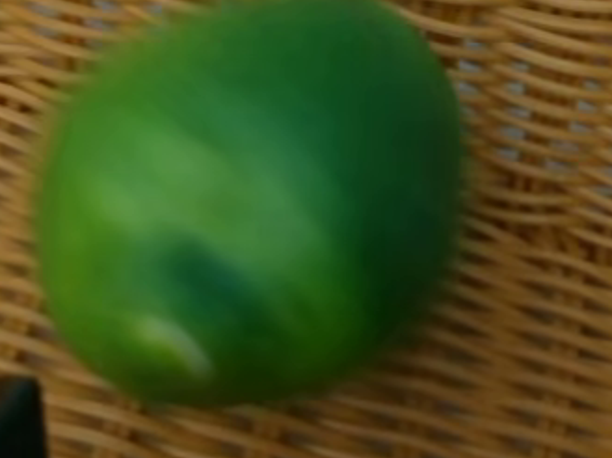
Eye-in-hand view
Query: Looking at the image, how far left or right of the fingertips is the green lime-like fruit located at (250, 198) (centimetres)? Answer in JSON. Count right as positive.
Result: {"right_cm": -1.7}
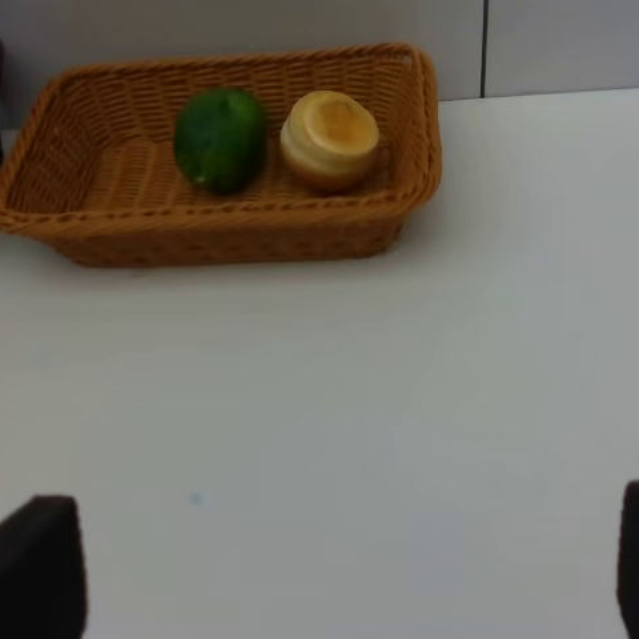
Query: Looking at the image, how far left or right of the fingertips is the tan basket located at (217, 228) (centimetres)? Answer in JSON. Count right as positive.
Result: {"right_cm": -6.8}
